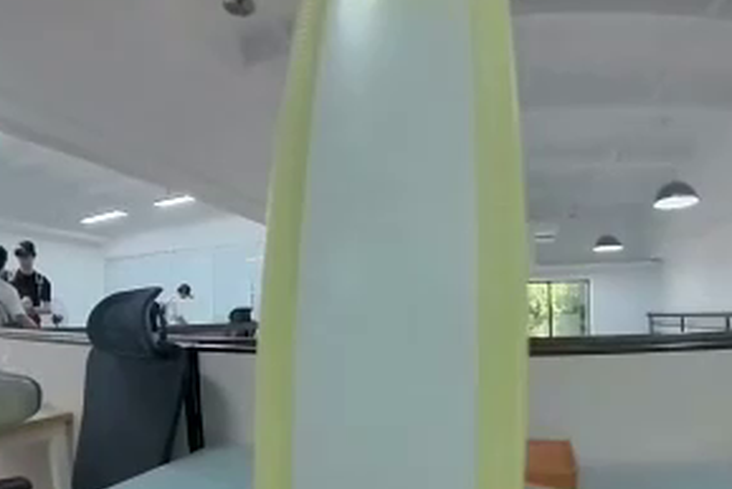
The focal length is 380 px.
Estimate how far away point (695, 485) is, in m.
0.577
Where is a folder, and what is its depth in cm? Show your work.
Location: (383, 290)
Endpoints: (257, 405), (525, 413)
Apparent size = √((525 - 257)² + (413 - 405)²) = 268 px
Real size ≈ 4.3 cm
Depth = focal length · real size / apparent size = 380 · 4.3 / 268 = 6.1 cm
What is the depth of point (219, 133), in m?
3.356
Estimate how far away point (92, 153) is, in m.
2.196
